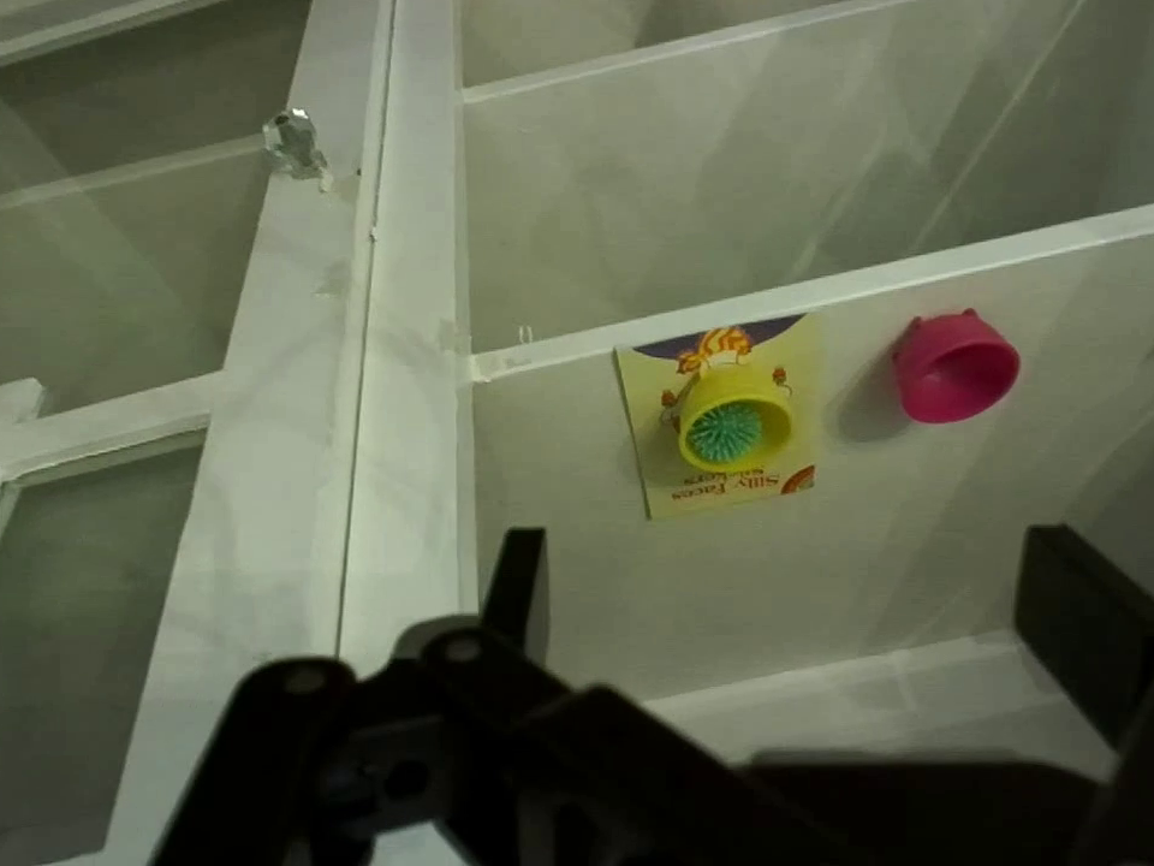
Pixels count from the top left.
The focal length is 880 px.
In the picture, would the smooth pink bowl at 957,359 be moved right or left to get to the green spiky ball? left
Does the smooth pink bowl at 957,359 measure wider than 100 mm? no
